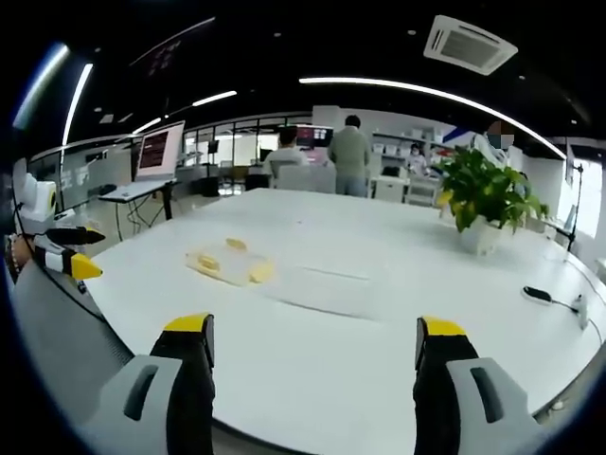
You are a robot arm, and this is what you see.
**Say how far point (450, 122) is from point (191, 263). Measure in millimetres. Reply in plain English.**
The segment joining point (450, 122) and point (191, 263) has a length of 6795 millimetres.

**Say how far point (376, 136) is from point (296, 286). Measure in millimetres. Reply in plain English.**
The segment joining point (376, 136) and point (296, 286) has a length of 5916 millimetres.

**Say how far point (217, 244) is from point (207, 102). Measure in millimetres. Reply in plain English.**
The segment joining point (217, 244) and point (207, 102) has a length of 6190 millimetres.

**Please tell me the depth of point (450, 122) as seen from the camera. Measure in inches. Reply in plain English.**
In camera coordinates, point (450, 122) has a depth of 168.8 inches.

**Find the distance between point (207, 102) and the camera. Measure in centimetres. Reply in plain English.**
The z-distance from the camera to point (207, 102) is 446.7 centimetres.

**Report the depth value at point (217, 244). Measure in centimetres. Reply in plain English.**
The camera sees point (217, 244) at a depth of 48.5 centimetres.

